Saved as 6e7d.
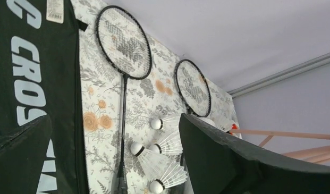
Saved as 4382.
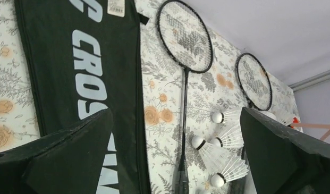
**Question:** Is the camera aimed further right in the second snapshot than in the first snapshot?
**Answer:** no

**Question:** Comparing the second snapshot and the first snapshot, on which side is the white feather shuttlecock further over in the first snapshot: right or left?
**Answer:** left

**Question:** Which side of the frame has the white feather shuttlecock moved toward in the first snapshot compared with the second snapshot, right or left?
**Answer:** left

